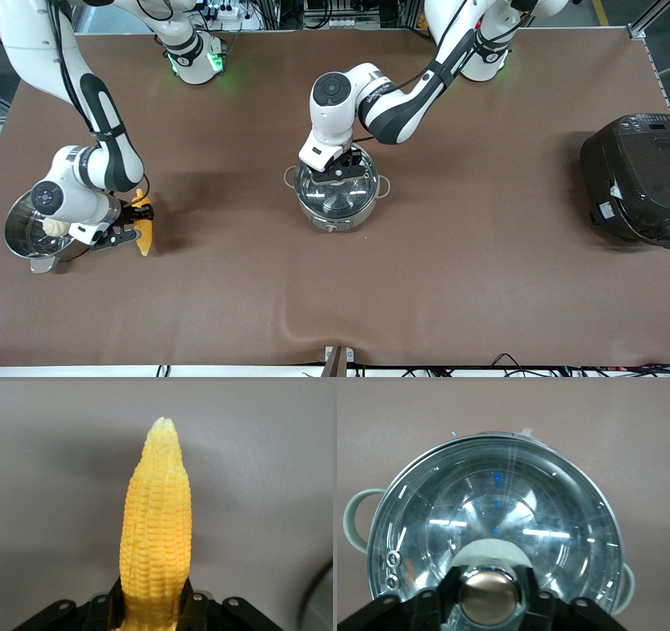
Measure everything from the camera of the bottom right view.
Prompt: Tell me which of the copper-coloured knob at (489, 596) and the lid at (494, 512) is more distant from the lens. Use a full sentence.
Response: Of the two, the copper-coloured knob at (489, 596) and the lid at (494, 512), the farther is the lid.

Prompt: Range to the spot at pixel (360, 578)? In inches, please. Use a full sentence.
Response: The camera is separated from the spot at pixel (360, 578) by 13.0 inches.

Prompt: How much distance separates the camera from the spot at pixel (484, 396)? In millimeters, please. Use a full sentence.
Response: Along the camera's viewing axis, the spot at pixel (484, 396) is 305 millimeters out.

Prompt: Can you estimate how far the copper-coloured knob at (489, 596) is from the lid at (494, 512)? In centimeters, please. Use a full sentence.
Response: The 3D distance between the lid at (494, 512) and the copper-coloured knob at (489, 596) comes to 9.9 centimeters.

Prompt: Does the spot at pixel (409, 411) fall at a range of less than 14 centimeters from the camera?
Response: No.

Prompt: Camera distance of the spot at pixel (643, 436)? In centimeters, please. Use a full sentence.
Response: Looking through the camera, the spot at pixel (643, 436) is about 31.3 centimeters away.

